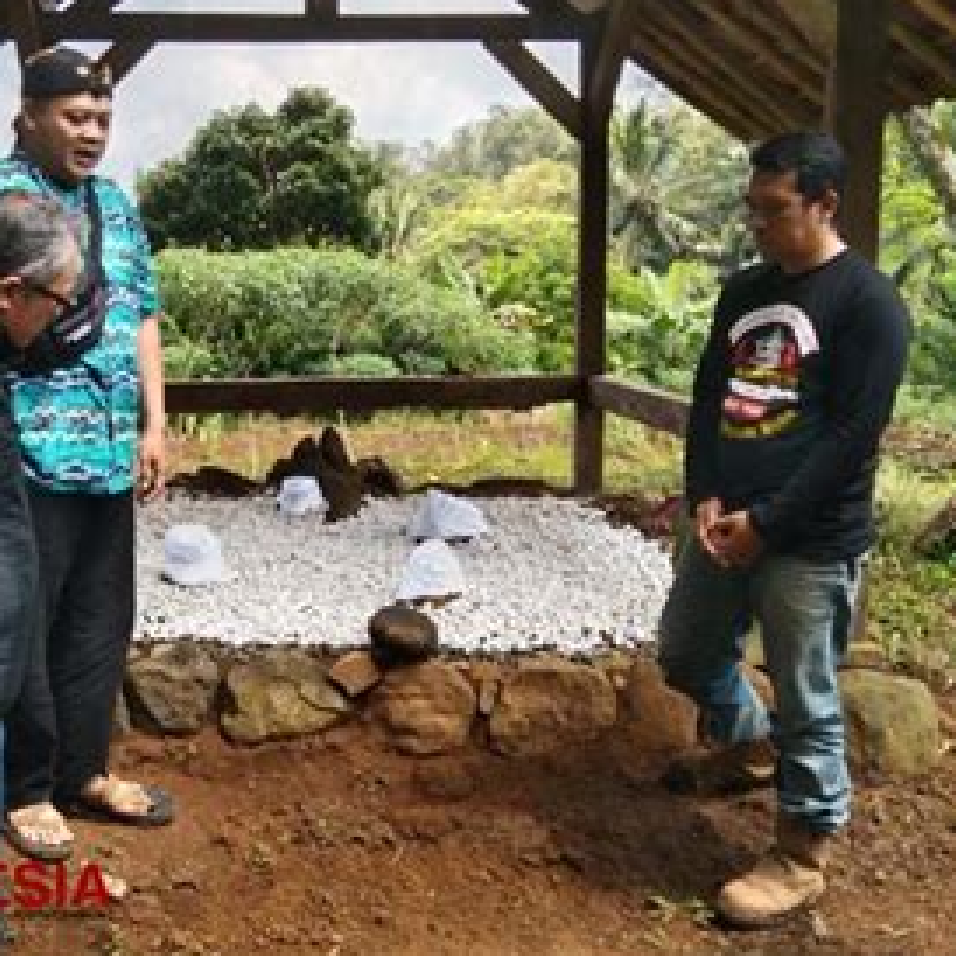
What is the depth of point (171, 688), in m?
3.631
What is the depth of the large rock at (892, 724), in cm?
363.1
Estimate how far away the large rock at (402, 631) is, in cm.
369.5
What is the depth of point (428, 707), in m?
3.621
